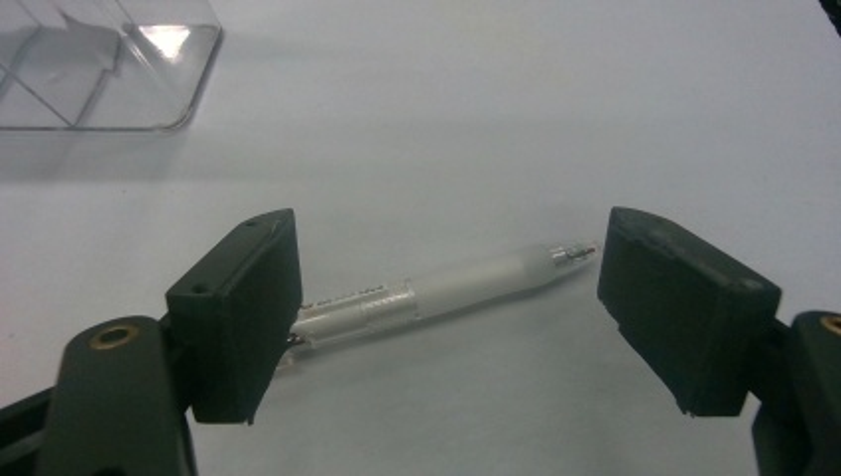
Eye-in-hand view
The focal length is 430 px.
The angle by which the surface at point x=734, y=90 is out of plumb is 90 degrees.
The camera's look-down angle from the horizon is 63 degrees.
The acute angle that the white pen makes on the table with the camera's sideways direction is 14 degrees.
